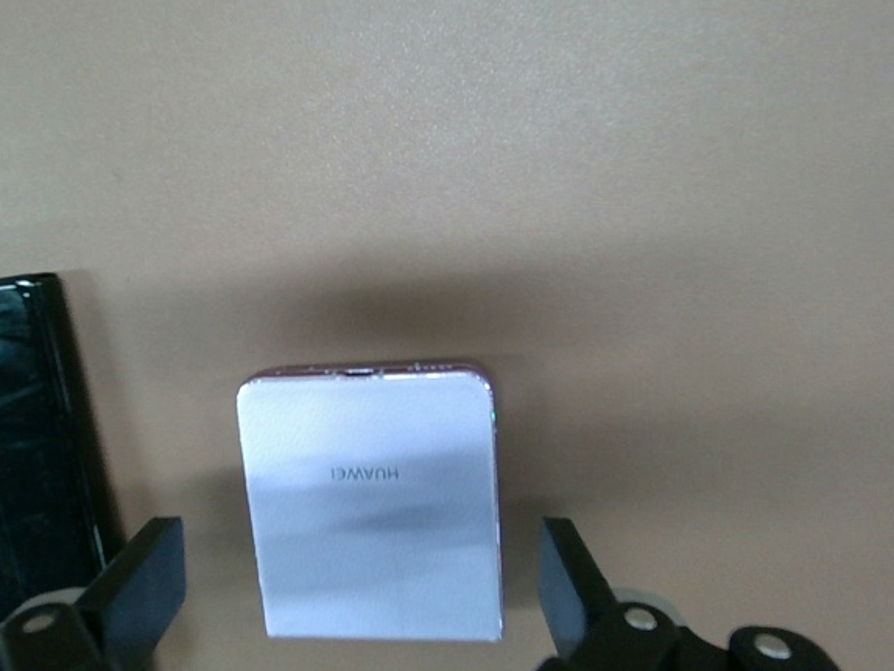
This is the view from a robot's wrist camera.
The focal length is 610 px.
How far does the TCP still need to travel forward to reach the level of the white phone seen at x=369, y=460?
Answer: 0.4 inches
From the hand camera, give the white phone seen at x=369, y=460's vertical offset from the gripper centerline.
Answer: up: 0.7 inches
